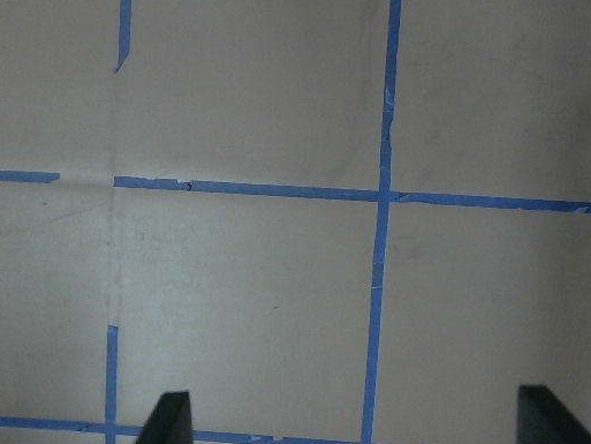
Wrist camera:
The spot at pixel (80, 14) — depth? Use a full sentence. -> The camera sees the spot at pixel (80, 14) at a depth of 48.4 centimeters.
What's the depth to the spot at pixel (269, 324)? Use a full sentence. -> The distance from the camera to the spot at pixel (269, 324) is 50.3 centimeters.
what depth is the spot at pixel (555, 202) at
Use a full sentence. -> The scene depth at the spot at pixel (555, 202) is 47.5 centimeters.
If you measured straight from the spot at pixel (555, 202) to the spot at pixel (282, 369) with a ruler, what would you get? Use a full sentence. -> As the crow flies, the spot at pixel (555, 202) to the spot at pixel (282, 369) is 29.3 centimeters.
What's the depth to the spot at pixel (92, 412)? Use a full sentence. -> The z-distance from the camera to the spot at pixel (92, 412) is 52.3 centimeters.
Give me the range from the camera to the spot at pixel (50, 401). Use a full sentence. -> The estimated depth of the spot at pixel (50, 401) from the camera is 52.4 centimeters.
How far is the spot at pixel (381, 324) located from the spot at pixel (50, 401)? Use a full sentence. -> The distance from the spot at pixel (381, 324) to the spot at pixel (50, 401) is 32.5 centimeters.
